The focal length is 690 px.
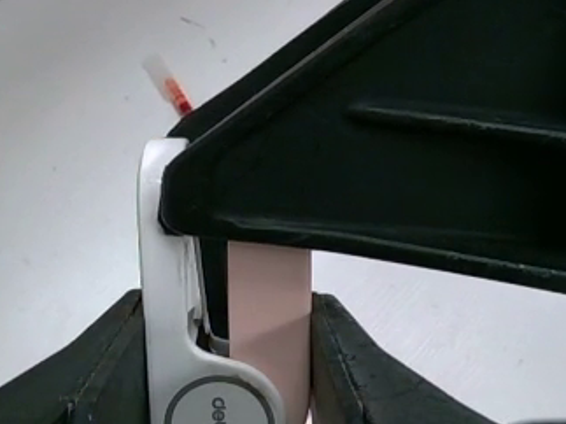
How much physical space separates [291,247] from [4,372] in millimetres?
404

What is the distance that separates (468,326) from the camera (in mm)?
532

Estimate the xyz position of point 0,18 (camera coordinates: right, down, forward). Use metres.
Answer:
(-0.243, -0.167, 0.585)

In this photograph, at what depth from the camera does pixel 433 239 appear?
0.383 feet

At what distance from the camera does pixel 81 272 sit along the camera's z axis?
50.2 cm

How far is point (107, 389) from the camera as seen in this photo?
0.298 feet

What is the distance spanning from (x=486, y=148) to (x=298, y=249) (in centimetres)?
3.7

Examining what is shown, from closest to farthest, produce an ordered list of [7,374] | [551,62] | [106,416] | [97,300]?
[106,416] → [551,62] → [7,374] → [97,300]

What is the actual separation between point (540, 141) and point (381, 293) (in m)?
0.43

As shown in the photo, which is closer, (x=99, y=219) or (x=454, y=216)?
(x=454, y=216)

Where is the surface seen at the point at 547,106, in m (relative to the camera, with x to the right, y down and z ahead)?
(0.043, -0.017, 0.114)

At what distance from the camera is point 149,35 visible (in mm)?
601

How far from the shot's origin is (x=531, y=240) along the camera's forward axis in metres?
0.12

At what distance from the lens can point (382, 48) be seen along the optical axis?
0.11 metres

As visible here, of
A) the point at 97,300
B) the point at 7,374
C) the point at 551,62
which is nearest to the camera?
the point at 551,62

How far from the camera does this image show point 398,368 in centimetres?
9.8

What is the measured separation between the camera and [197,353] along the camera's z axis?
0.407 ft

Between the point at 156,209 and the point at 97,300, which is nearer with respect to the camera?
the point at 156,209

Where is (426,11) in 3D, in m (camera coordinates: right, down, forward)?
(0.023, -0.032, 0.111)

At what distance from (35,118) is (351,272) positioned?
0.923 feet

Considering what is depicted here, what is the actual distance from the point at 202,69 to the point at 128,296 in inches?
18.97

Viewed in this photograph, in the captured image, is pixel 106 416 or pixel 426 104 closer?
pixel 106 416

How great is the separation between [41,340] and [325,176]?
413mm
